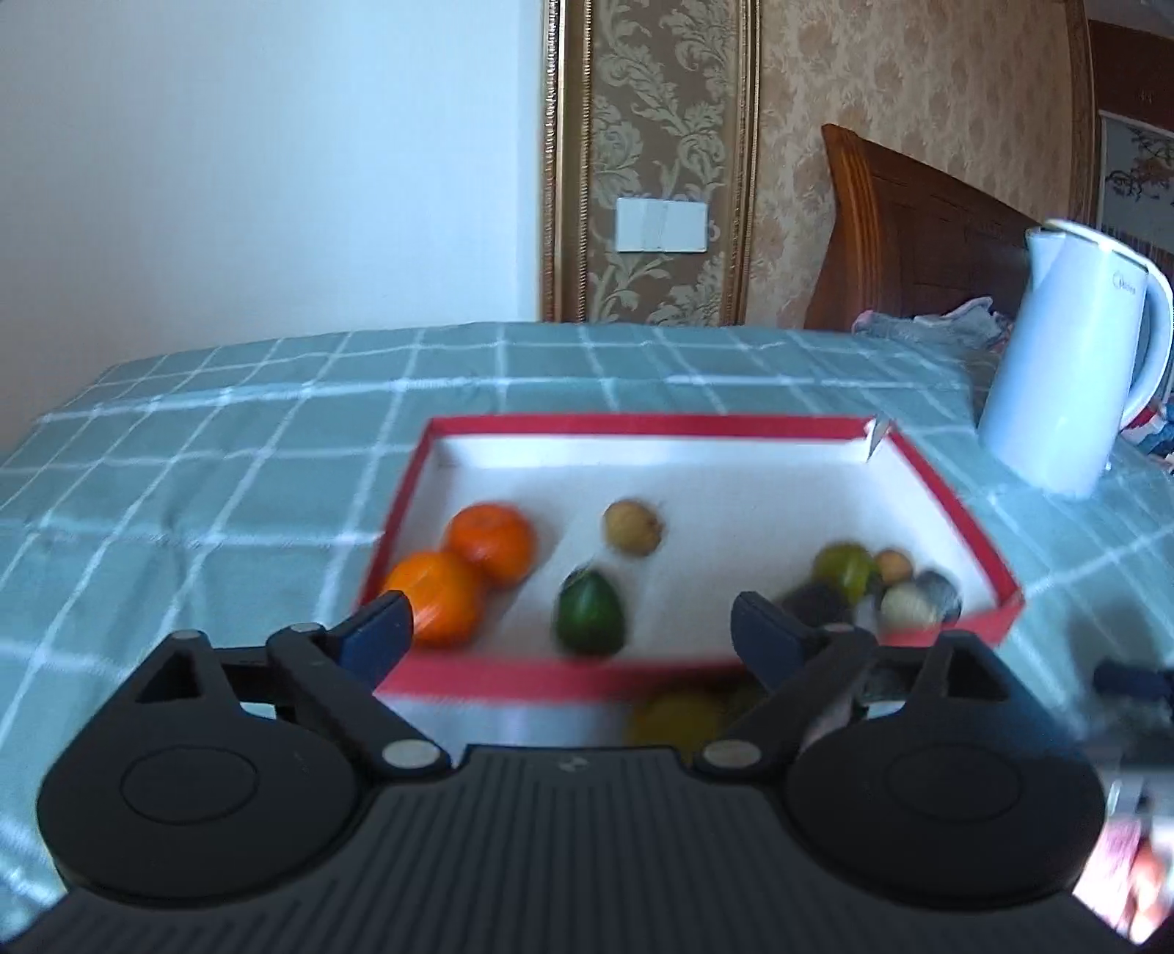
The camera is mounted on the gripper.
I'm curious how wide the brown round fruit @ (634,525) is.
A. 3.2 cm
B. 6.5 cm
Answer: A.
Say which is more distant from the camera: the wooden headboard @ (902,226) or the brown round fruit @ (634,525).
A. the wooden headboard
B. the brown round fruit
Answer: A.
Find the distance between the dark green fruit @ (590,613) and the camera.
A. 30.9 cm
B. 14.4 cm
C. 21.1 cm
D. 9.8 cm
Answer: C.
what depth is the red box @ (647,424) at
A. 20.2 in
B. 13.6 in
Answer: B.
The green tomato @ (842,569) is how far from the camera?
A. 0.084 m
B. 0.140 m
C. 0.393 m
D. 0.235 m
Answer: D.
